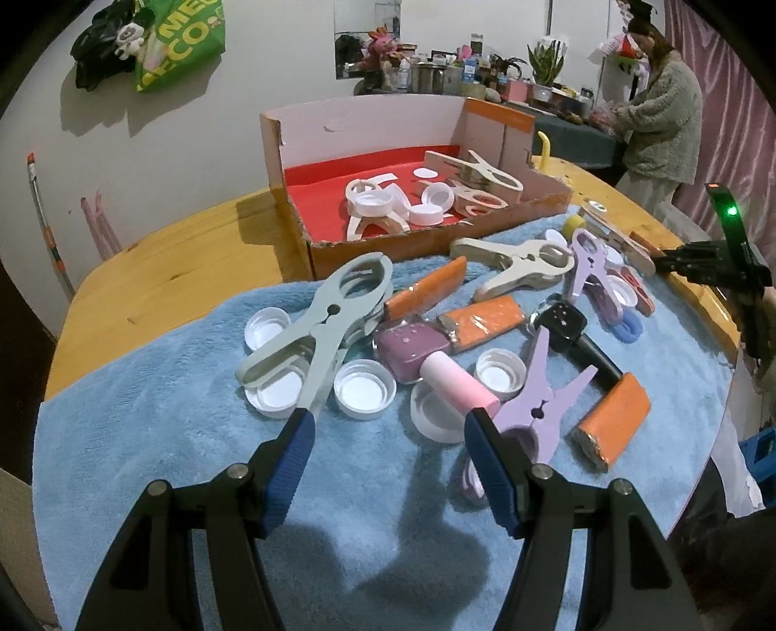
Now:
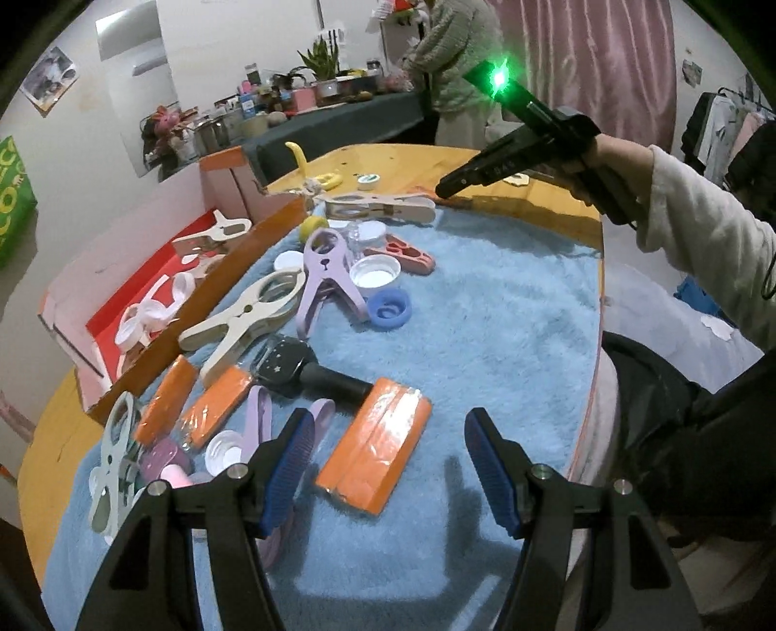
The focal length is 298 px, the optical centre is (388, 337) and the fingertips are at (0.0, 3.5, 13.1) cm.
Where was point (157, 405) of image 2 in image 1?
[427, 287]
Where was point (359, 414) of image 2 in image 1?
[616, 391]
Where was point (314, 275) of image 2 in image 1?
[583, 266]
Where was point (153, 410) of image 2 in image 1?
[421, 289]
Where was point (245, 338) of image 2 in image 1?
[520, 280]
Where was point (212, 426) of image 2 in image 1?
[481, 337]
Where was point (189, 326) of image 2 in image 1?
[469, 237]
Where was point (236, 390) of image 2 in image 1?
[511, 319]
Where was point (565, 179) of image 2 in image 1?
[735, 305]
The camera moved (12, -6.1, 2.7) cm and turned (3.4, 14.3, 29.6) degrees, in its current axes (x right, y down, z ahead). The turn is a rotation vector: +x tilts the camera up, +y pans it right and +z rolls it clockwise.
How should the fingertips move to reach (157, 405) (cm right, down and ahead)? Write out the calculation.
Same point in image 1: (427, 287)
Lens distortion: too large to triangulate
Estimated depth ≈ 15.2 cm
Right of the camera ≈ -15.5 cm
Down from the camera ≈ 4.6 cm
Offset = (right, down, depth) - fingertips = (-15.5, 4.6, 15.2) - (0.0, 3.5, 13.1) = (-15.5, 1.1, 2.1) cm
Between the fingers? no
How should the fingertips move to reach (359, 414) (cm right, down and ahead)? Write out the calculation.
Same point in image 1: (616, 391)
Lens distortion: too large to triangulate
Estimated depth ≈ 14.8 cm
Right of the camera = (x - centre x) * depth / focal length = (359 - 388) * 14.8 / 298 = -1.4 cm
Down from the camera = (y - centre y) * depth / focal length = (414 - 337) * 14.8 / 298 = 3.8 cm
Offset = (right, down, depth) - fingertips = (-1.4, 3.8, 14.8) - (0.0, 3.5, 13.1) = (-1.4, 0.3, 1.7) cm
Between the fingers? no
